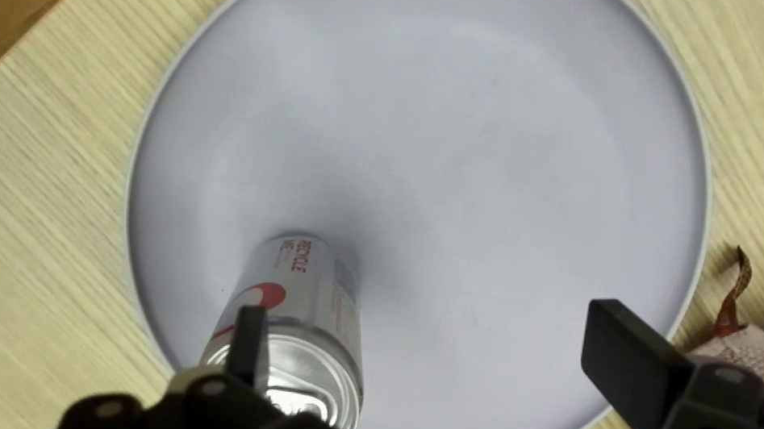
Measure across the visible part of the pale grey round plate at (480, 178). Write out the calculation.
Actual size: about 26.2 cm
Opposite edges: (127, 216), (707, 216)
Size in pixels = 707 - 127 = 580 px
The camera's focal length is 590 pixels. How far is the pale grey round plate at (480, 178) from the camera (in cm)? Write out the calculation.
Distance = focal length * actual size / size in pixels = 590 * 26.2 / 580 = 26.7 cm
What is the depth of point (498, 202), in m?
0.276
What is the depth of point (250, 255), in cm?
28.3
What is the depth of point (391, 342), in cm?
29.8
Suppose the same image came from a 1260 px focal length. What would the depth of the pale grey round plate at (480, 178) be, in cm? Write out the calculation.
Distance = focal length * actual size / size in pixels = 1260 * 26.2 / 580 = 56.9 cm
